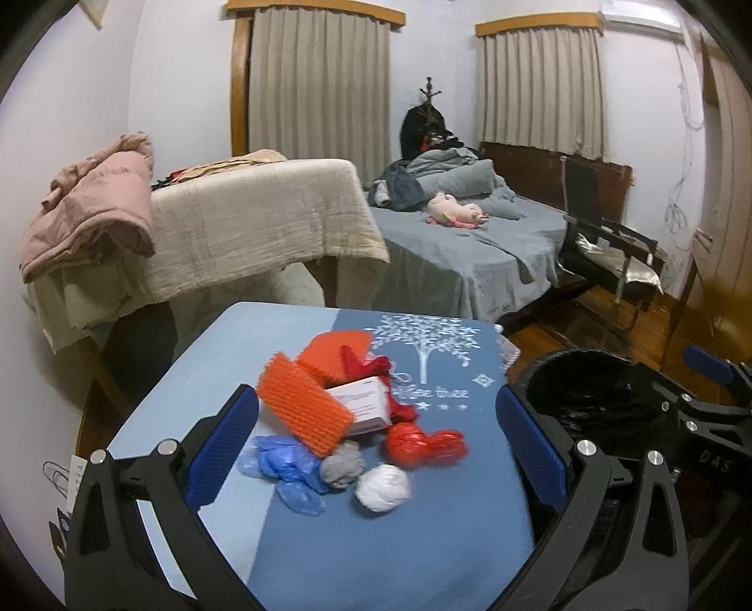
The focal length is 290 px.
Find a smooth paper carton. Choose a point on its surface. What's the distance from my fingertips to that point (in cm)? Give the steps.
Where the fingertips would meet: at (378, 384), depth ≈ 13.1 cm
Smooth paper carton: at (361, 407), depth ≈ 30.8 cm
Forward = object depth − fingertip depth = 30.8 − 13.1 = 17.7 cm
Right of the fingertips ≈ -1.8 cm
Down from the fingertips ≈ 7.4 cm
Straight-line distance = √(forward² + right² + down²) = √(17.7² + (-1.8)² + 7.4²) = 19.3 cm
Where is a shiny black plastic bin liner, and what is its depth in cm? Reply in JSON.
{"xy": [587, 404], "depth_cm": 44.2}
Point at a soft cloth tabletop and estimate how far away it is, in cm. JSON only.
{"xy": [376, 555], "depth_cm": 20.5}
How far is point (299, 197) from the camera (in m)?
0.69
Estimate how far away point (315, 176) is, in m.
0.68
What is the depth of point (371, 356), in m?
0.47
